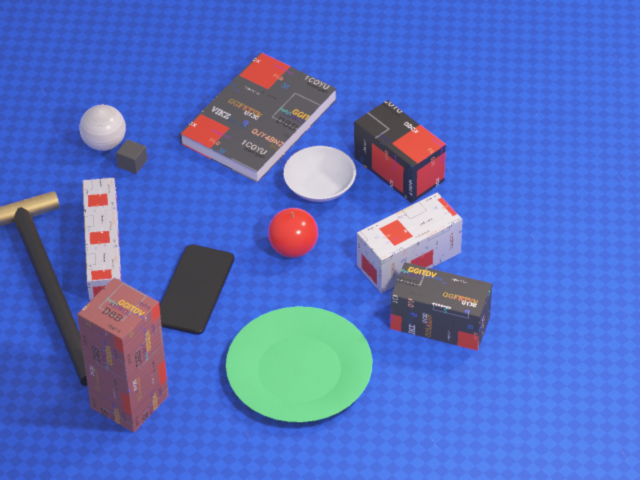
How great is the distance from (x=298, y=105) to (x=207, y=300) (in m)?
0.379

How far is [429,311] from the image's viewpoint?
2.979 m

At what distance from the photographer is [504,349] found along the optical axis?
9.871 feet

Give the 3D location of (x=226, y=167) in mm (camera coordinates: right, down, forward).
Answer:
(-135, -105, 3237)

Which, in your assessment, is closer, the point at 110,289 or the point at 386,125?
the point at 110,289

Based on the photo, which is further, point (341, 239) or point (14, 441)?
point (341, 239)

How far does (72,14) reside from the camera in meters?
3.456

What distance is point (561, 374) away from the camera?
297.9 centimetres

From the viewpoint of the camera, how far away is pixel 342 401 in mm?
2937

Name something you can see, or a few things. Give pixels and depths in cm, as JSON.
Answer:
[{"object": "phone", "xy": [195, 288], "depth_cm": 307.6}]

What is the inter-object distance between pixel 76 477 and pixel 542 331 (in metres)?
0.659

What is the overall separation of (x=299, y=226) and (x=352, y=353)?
0.204 meters

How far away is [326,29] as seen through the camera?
11.239 ft

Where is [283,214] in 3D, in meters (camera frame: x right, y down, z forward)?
(-0.051, -0.035, 3.092)

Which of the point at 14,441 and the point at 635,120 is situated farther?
the point at 635,120

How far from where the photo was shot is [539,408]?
2.942 meters

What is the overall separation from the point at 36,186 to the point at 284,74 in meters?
0.409

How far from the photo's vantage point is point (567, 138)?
3.266m
